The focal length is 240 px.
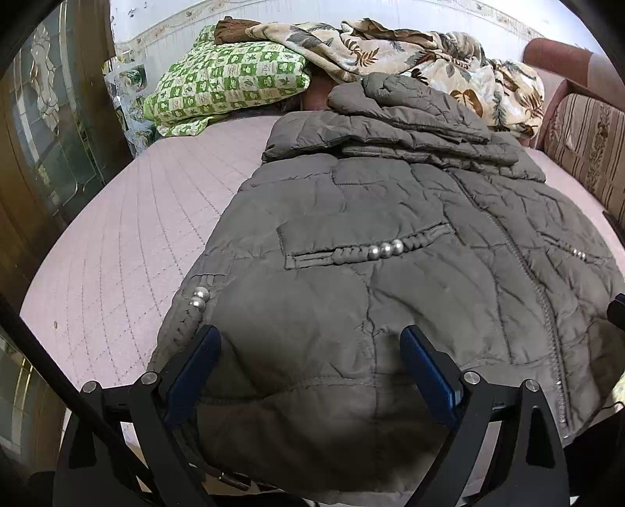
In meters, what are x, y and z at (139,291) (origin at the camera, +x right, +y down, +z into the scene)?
(-0.166, 0.030, 0.189)

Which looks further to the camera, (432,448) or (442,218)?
(442,218)

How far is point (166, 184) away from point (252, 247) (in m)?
0.315

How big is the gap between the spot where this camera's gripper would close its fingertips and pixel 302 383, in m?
0.035

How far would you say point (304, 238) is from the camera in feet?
0.584

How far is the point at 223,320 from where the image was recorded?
0.433 feet

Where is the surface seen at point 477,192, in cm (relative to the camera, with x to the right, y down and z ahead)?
(19.5, -7.9, 22.5)

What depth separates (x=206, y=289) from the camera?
0.480 ft

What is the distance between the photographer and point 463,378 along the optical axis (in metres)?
0.065

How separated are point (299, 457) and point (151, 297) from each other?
181 mm

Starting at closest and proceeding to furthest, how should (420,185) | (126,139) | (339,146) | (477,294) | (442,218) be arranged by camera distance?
(477,294) < (442,218) < (420,185) < (339,146) < (126,139)

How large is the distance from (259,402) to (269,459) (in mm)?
31

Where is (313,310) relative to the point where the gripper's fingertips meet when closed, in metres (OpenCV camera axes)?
(0.001, -0.006, 0.005)

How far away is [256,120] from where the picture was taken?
56.3 cm

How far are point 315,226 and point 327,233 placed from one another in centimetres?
1.3

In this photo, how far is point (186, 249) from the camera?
224 millimetres

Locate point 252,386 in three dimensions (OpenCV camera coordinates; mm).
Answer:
(-31, 66, 110)

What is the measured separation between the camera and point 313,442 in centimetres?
8.7

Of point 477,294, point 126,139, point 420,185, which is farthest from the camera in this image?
point 126,139

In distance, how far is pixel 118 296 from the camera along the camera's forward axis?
0.186 m

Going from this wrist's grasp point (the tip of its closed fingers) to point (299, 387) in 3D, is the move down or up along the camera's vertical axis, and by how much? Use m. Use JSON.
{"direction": "down", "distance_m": 0.028}

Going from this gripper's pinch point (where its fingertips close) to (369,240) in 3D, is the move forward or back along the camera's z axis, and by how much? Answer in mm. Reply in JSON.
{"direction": "forward", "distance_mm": 41}

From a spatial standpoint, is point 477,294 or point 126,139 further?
point 126,139

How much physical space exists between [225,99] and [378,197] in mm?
568

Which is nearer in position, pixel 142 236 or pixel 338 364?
pixel 338 364

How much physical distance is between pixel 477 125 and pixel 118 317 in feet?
1.798

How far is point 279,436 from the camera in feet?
0.295
